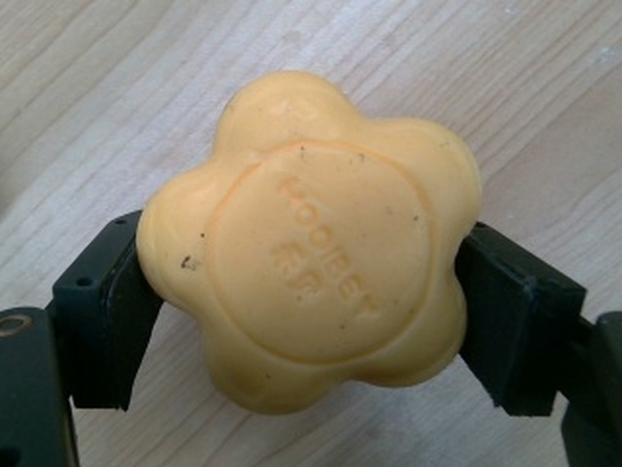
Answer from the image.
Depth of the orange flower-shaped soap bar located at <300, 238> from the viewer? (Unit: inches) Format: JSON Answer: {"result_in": 2.3}
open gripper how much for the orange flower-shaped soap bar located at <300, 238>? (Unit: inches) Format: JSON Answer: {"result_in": 2.1}
